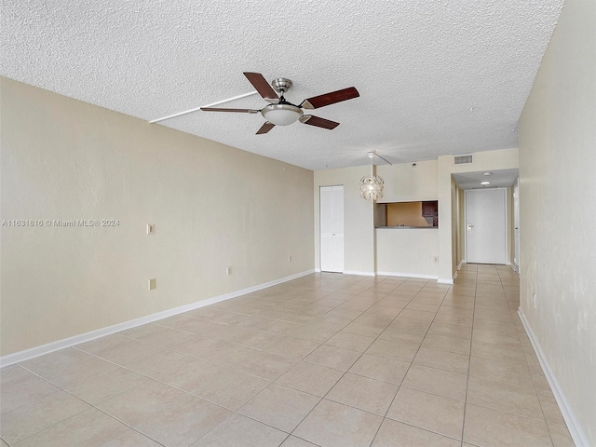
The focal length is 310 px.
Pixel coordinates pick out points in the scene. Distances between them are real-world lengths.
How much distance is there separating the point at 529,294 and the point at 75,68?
4.69 metres

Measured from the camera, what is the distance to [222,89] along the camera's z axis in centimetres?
286

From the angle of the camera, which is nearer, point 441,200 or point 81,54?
point 81,54

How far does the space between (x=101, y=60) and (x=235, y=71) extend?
1.02m

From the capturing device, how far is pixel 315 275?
6.95 m

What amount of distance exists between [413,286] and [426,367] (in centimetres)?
328

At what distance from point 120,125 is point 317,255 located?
4.98m

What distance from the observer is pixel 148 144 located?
3785mm

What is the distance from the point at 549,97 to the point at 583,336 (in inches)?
66.0

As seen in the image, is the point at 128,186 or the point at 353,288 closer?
the point at 128,186

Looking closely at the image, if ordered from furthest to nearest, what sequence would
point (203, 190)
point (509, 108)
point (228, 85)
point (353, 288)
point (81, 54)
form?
1. point (353, 288)
2. point (203, 190)
3. point (509, 108)
4. point (228, 85)
5. point (81, 54)

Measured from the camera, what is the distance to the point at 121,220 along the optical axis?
11.5 ft

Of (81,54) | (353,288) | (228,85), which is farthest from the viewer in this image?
(353,288)

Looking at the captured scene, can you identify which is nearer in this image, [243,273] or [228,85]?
[228,85]

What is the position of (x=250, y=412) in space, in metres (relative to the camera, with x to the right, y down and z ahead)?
(-0.30, 1.18, 1.92)

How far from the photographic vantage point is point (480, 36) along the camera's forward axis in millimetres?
2094

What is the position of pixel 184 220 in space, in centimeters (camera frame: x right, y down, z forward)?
(-155, -4, 423)

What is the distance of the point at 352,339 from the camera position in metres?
3.07

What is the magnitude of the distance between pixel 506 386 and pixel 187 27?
324 cm

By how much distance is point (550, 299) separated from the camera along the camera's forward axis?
2.24 meters

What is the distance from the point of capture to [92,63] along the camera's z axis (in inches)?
95.4

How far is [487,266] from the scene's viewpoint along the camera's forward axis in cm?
789

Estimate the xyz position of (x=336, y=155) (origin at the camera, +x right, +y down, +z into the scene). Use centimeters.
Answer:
(72, -126, 575)
